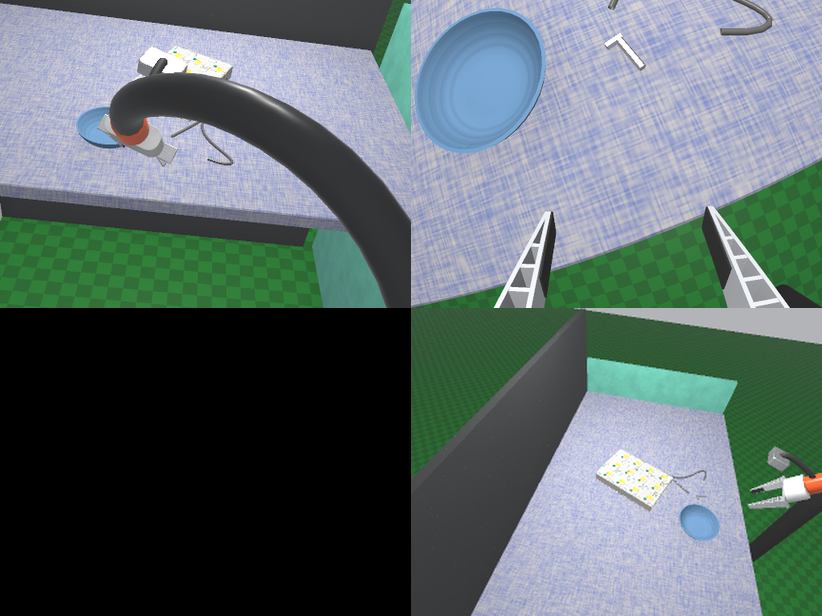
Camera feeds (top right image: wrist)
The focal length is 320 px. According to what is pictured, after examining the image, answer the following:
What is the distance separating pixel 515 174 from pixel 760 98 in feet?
0.651

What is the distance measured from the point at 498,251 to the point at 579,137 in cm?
11.1

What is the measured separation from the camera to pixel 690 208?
8.81 inches

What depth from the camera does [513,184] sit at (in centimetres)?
24.3

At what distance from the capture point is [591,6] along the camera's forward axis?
25.7cm

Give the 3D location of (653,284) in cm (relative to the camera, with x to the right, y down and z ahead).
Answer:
(12.5, 43.0, 99.7)

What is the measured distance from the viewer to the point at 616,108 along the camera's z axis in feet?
0.790

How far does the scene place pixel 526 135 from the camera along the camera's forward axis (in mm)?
247

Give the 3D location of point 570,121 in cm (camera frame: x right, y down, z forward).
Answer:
(-3.6, -2.5, 24.4)

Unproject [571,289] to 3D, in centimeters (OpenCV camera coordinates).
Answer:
(-15.1, 46.0, 102.8)

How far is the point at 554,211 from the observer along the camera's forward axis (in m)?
0.236

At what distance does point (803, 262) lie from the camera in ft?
3.083

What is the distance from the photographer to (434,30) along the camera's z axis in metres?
0.278

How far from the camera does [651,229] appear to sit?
0.738ft
